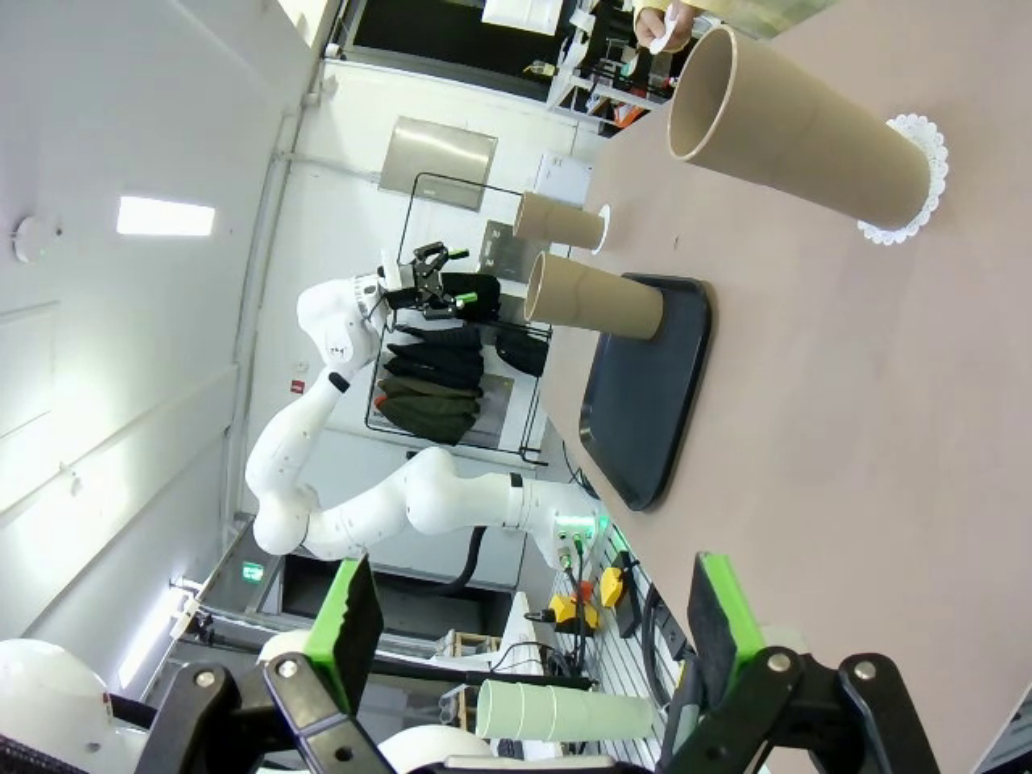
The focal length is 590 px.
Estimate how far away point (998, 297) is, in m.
0.231
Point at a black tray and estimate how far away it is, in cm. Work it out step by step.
Pixel: (653, 403)
Edges: (613, 488), (673, 277)
Size in pixels = √((673 - 613)² + (488 - 277)²) = 219 px
Actual size ≈ 26.7 cm
Distance from the camera = focal length · actual size / size in pixels = 590 · 26.7 / 219 = 71.9 cm
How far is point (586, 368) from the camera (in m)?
0.991
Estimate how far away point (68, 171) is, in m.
1.641
